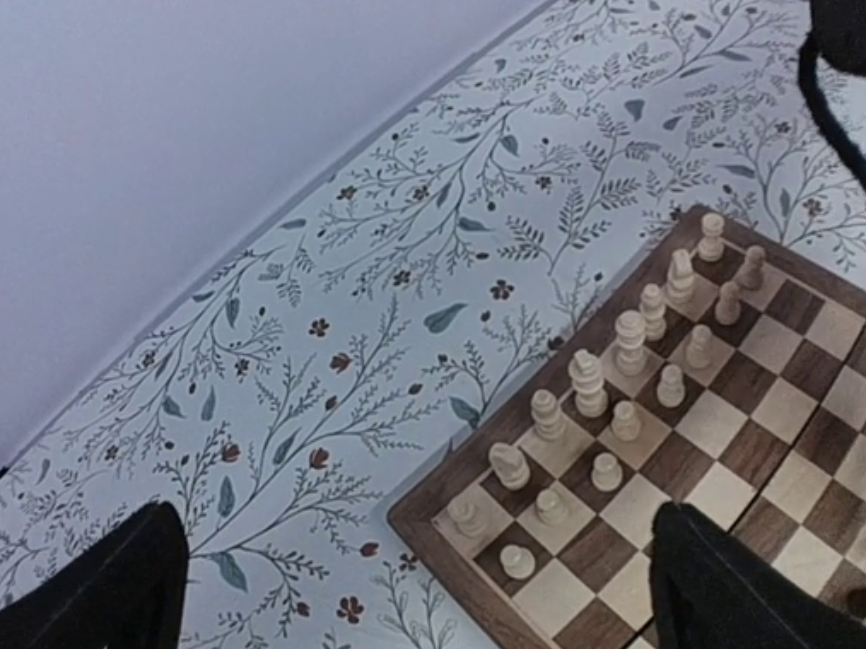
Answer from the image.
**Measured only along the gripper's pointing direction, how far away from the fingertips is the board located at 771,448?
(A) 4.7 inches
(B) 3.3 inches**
(A) 4.7 inches

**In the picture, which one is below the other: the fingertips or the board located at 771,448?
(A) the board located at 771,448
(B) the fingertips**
(B) the fingertips

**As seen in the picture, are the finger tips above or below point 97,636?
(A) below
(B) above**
(B) above

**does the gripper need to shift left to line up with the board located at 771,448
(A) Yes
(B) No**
(B) No

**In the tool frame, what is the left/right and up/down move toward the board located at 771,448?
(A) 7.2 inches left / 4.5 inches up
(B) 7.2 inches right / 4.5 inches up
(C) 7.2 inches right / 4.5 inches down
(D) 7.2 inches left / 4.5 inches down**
(C) 7.2 inches right / 4.5 inches down

